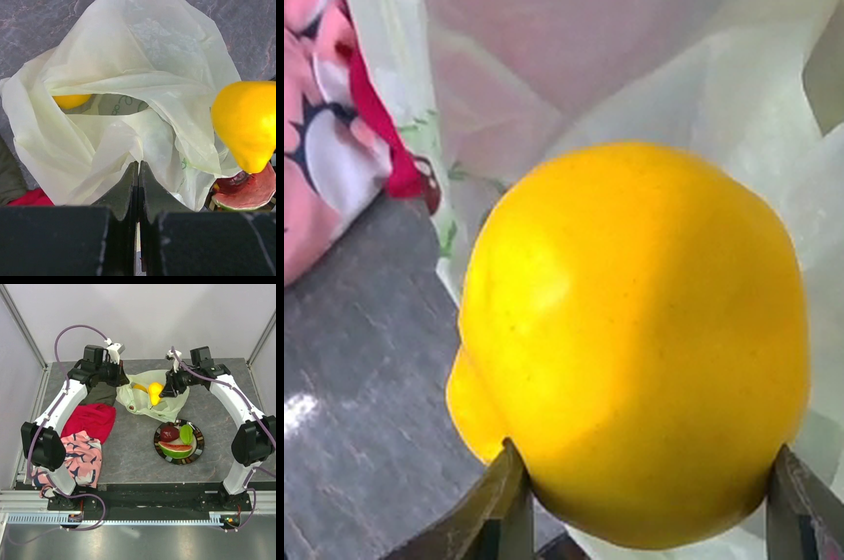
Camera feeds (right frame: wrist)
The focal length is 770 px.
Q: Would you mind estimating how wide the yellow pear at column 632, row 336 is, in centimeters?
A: 6.4
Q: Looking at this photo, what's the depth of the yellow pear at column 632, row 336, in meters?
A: 0.119
